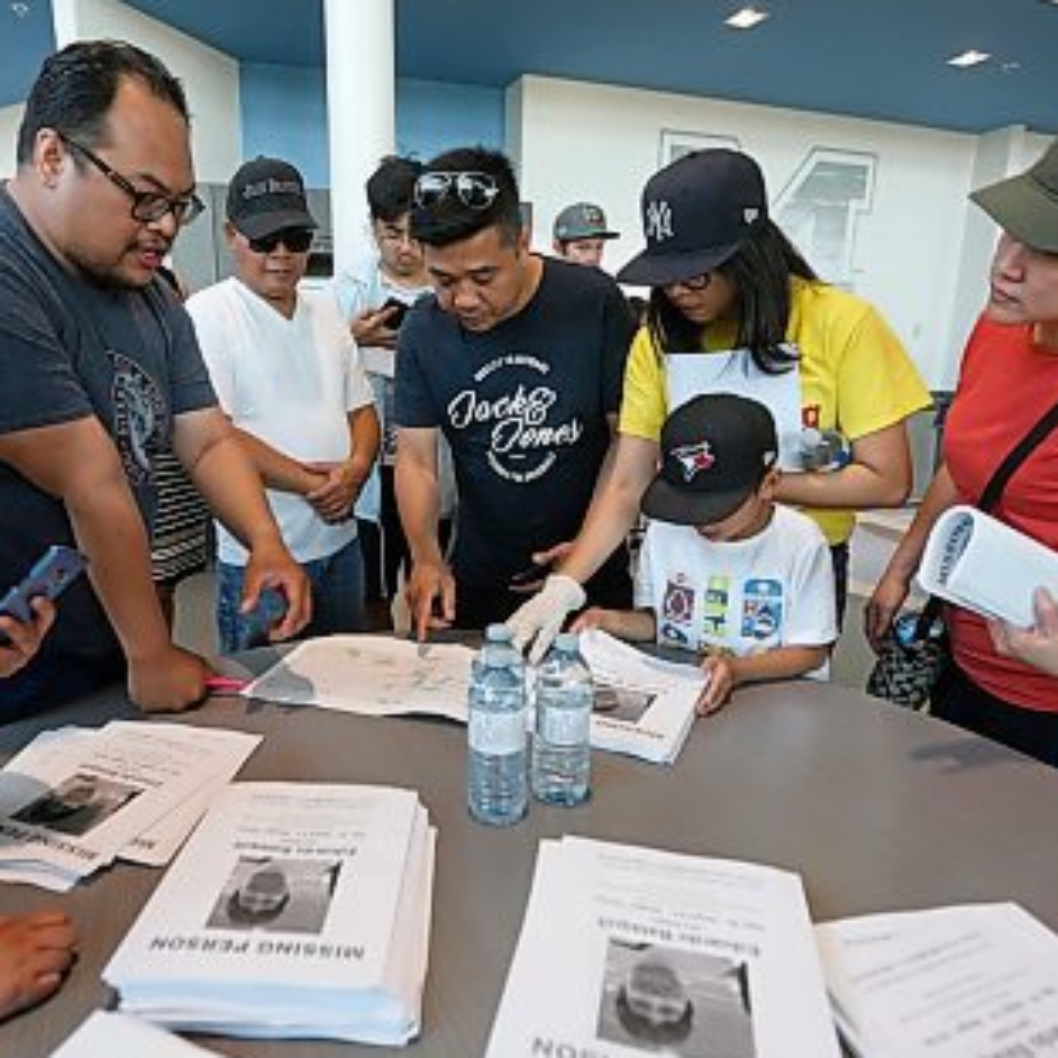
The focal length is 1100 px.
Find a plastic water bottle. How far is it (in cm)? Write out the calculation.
Position in the image: (496, 732)
Opposite edges: (496, 823), (500, 625)
Span in pixels = √((500 − 496)² + (823 − 625)²) = 198 px
Real span ≈ 17.8 cm
Depth = focal length × real span ÷ span in pixels = 1100 × 17.8 ÷ 198 = 98.9 cm
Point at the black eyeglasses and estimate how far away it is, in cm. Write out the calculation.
Position in the image: (136, 197)
Opposite edges: (58, 136), (190, 220)
Span in pixels = √((190 − 58)² + (220 − 136)²) = 156 px
Real span ≈ 16.8 cm
Depth = focal length × real span ÷ span in pixels = 1100 × 16.8 ÷ 156 = 118.5 cm
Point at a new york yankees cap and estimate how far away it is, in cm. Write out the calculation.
Position in the image: (695, 217)
Opposite edges: (635, 284), (746, 156)
Span in pixels = √((746 − 635)² + (284 − 156)²) = 169 px
Real span ≈ 21.5 cm
Depth = focal length × real span ÷ span in pixels = 1100 × 21.5 ÷ 169 = 139.9 cm
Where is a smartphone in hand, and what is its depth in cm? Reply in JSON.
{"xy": [21, 598], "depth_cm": 101.5}
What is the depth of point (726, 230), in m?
1.388
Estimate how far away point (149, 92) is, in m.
1.161
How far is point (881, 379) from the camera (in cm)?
139.5
